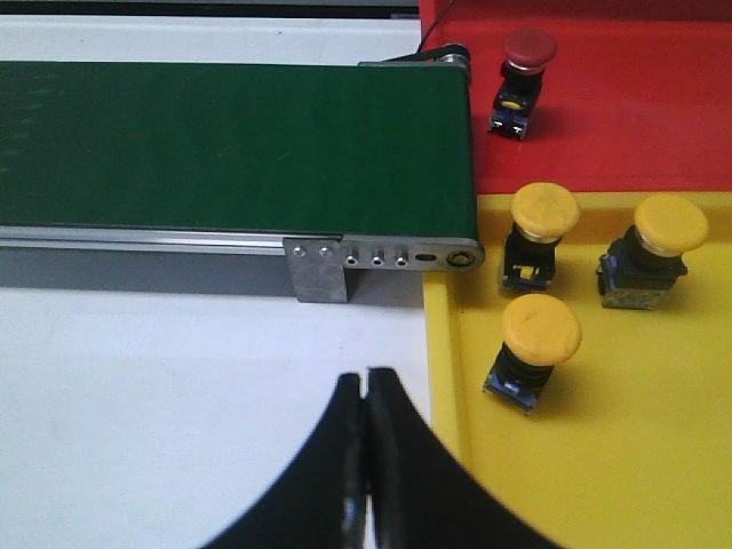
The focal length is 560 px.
Which is nearer to us in this shot, the spot at pixel (649, 162) or the spot at pixel (215, 239)? Tell me briefly.
It's the spot at pixel (215, 239).
Let me check the distance from the spot at pixel (279, 125) to the spot at pixel (215, 239). Tell me briefly.
Best guess: 92 mm.
By how much does the camera's distance to the spot at pixel (303, 28) exceed its distance to the spot at pixel (410, 137)? Tell me briefly.
188 mm, approximately.
What depth would a depth sensor at the camera report for the spot at pixel (279, 125)? Tell me briefly.
Its depth is about 367 mm.
